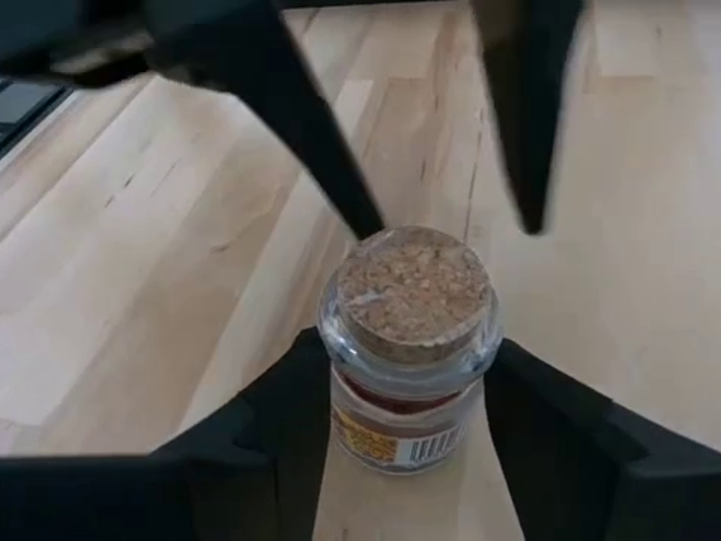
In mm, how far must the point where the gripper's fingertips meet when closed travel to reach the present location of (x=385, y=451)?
27

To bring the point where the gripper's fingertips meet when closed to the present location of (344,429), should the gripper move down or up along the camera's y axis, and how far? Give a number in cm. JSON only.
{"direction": "down", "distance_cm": 2.0}

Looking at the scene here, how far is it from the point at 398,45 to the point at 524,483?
266 mm

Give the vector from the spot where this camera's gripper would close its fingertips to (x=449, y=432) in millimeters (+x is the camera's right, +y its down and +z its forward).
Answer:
(9, 18, 3)

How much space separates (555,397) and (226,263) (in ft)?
0.48

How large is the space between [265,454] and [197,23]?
82mm

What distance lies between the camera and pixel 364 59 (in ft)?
0.93

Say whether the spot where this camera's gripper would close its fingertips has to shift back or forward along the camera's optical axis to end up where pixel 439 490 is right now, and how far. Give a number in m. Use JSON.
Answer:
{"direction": "forward", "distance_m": 0.019}

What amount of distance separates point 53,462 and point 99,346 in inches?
6.36

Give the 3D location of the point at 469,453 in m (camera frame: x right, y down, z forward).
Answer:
(0.030, 0.050, 0.133)

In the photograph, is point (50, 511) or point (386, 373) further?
point (386, 373)

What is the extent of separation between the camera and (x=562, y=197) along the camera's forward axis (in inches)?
7.45

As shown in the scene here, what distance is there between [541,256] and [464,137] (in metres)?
0.08

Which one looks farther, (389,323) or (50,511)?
(389,323)

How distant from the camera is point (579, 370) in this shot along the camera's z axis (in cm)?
14.3

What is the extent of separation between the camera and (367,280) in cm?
9.7

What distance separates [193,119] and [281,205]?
0.10m

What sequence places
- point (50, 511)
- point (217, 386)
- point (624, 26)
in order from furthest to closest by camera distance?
point (624, 26)
point (217, 386)
point (50, 511)

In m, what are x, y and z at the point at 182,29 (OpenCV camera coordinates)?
(-0.035, -0.047, 0.095)

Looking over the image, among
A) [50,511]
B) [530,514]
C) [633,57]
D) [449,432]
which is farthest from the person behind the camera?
[633,57]

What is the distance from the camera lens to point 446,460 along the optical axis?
0.434ft

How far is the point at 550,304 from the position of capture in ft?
0.52

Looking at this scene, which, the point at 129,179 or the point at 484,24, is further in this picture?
the point at 129,179

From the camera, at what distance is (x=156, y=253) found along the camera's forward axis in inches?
8.09

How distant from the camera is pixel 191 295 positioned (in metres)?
0.19

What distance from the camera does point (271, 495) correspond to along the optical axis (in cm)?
5.8

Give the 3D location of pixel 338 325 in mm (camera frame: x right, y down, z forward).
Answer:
(-4, 11, 96)
